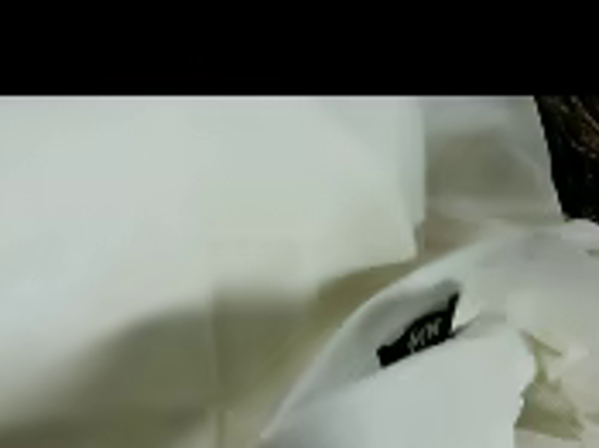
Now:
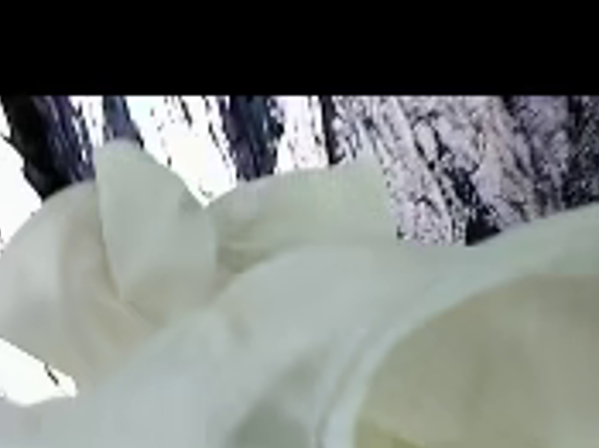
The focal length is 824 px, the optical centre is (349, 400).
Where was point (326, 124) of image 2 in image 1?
out of view
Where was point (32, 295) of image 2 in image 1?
out of view
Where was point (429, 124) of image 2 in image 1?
out of view
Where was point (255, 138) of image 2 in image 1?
out of view
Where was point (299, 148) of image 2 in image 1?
out of view
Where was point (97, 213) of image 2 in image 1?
out of view
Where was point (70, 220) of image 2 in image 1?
out of view
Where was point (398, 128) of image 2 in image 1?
out of view
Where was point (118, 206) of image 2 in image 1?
out of view
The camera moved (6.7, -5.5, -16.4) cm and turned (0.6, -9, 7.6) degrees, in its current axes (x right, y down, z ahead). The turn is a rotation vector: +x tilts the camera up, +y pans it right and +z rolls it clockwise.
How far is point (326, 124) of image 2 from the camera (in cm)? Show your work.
Same point in image 1: out of view, so can't triangulate
Estimated depth ≈ 49.9 cm
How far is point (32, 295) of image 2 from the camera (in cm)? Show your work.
Same point in image 1: out of view, so can't triangulate
Estimated depth ≈ 42.9 cm
